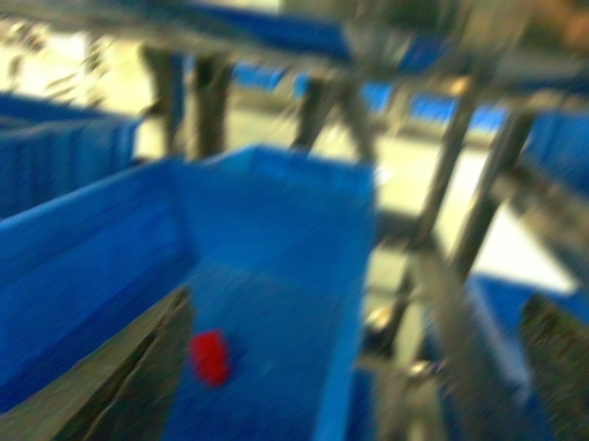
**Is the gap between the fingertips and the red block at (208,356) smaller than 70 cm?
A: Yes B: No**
A

